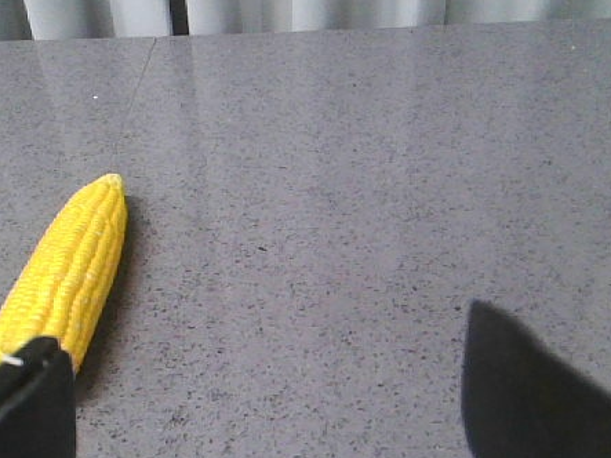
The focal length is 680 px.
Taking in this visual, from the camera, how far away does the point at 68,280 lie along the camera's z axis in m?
0.349

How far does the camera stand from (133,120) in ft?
1.886

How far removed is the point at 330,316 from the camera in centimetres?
39.5

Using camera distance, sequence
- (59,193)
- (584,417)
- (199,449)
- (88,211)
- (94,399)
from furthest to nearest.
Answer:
(59,193) > (88,211) > (94,399) > (199,449) > (584,417)

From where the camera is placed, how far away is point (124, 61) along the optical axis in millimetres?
667

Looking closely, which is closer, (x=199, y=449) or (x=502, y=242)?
(x=199, y=449)

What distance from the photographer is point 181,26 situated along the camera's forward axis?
0.733m

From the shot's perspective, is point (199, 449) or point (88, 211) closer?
point (199, 449)

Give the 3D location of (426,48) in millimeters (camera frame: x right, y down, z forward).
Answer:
(121, -180, 682)

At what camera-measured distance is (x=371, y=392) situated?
354mm

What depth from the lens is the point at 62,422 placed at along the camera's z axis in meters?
0.109

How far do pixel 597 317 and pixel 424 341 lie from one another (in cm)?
9.9

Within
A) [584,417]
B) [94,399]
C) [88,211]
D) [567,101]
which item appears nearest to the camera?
[584,417]

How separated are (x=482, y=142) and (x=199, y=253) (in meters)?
0.246

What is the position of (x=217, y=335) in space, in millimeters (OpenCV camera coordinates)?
(-50, 60, 382)

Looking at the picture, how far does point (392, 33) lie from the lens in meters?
0.715

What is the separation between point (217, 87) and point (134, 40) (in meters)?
0.149

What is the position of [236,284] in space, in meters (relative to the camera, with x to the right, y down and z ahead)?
(-0.042, 0.034, 0.415)

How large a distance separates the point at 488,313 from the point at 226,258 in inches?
12.88

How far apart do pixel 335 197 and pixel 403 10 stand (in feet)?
1.049

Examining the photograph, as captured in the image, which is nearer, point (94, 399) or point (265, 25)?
point (94, 399)

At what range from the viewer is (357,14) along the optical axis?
2.390 feet

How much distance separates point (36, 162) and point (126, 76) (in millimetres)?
158
